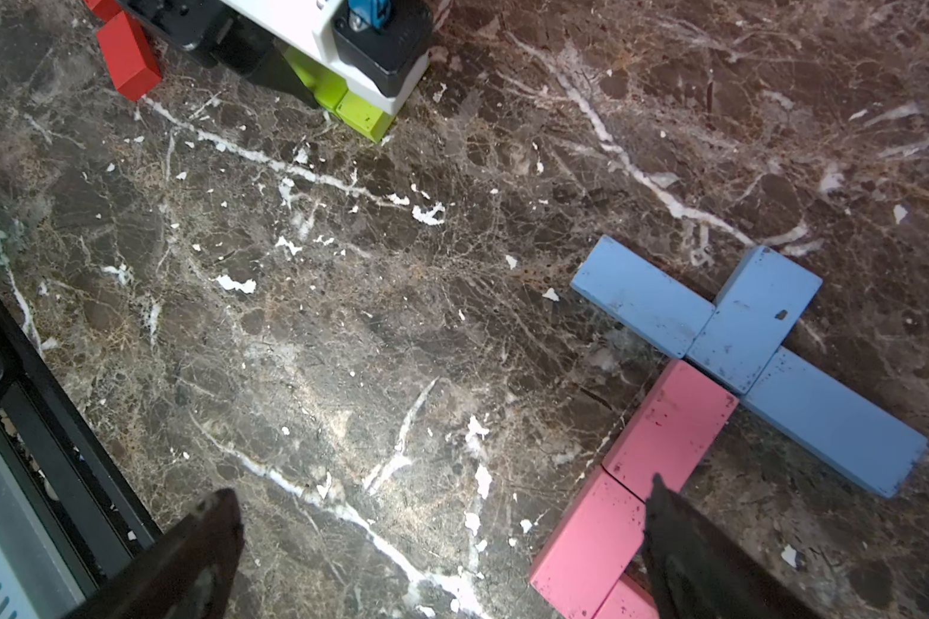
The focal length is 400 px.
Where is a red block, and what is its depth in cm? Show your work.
Location: (125, 48)
Opposite edges: (113, 18), (143, 94)
Size in pixels = √((143 − 113)² + (94 − 18)²) = 82 px
Physical size ≈ 6.3 cm
Depth = focal length × physical size ÷ size in pixels = 400 × 6.3 ÷ 82 = 30.7 cm
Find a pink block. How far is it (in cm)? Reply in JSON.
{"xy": [585, 558], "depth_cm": 18.4}
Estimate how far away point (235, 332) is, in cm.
26.1
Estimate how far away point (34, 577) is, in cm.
26.3
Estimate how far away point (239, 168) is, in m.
0.28
